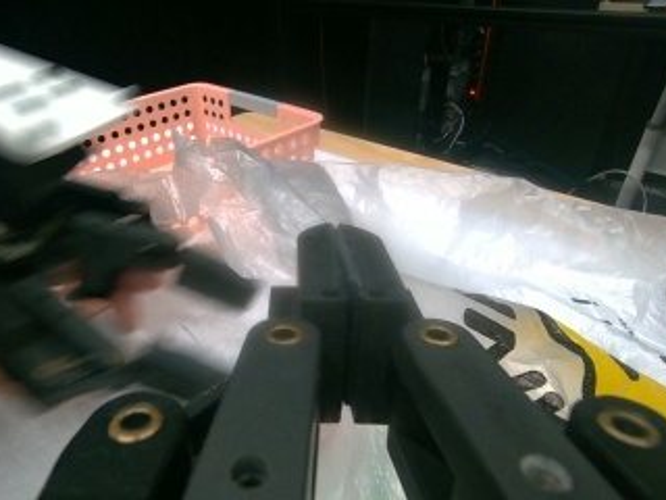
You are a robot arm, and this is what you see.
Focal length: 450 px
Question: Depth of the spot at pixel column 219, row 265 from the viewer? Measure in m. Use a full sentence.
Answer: Seen from the camera, the spot at pixel column 219, row 265 lies at a depth of 0.213 m.

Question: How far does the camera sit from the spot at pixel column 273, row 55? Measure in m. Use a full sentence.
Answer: Measured from the camera, the spot at pixel column 273, row 55 is 1.511 m away.

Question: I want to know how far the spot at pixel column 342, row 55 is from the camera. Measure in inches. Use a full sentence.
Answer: From where the picture was taken, the spot at pixel column 342, row 55 is about 63.0 in away.

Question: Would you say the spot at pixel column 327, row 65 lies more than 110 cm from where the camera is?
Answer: yes

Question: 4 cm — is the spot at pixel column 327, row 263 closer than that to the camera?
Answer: no

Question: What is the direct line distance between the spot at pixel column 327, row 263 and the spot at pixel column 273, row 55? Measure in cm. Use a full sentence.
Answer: In the real scene, the spot at pixel column 327, row 263 and the spot at pixel column 273, row 55 are separated by 157.6 cm, point to point.

